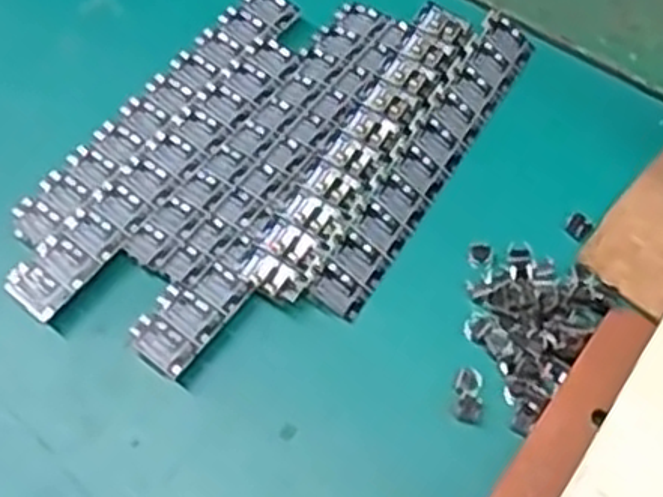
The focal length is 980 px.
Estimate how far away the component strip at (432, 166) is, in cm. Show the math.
Endpoints: (514, 25), (324, 309)
Physical size ≈ 10.3 cm
Size in pixels = √((514 − 324)² + (309 − 25)²) = 342 px
Distance from the camera = focal length × physical size ÷ size in pixels = 980 × 10.3 ÷ 342 = 29.5 cm
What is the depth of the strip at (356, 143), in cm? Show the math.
Endpoints: (460, 18), (267, 295)
Physical size ≈ 10.2 cm
Size in pixels = √((460 − 267)² + (295 − 18)²) = 338 px
Distance from the camera = focal length × physical size ÷ size in pixels = 980 × 10.2 ÷ 338 = 29.6 cm
